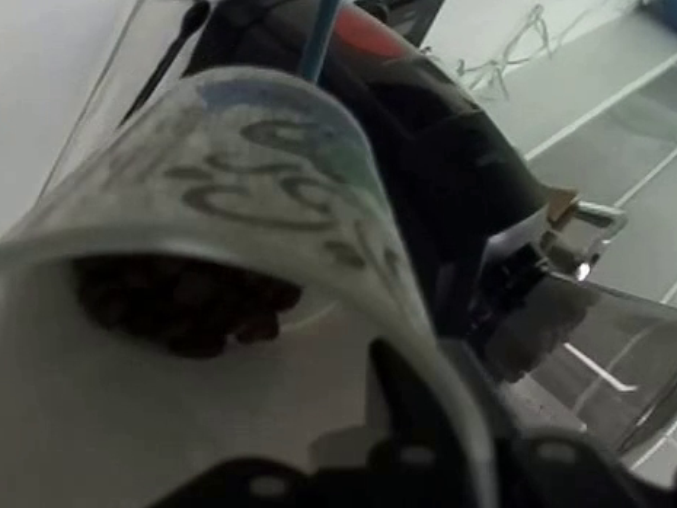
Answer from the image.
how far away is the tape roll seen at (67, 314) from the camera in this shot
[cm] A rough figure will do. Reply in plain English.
I can't see the tape roll here.
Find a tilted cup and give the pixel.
(147, 408)
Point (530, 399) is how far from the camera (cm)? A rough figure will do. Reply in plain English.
From the viewpoint of this photo, point (530, 399) is 60 cm away.
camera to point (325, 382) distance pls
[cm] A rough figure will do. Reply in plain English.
In camera coordinates, point (325, 382) has a depth of 21 cm.
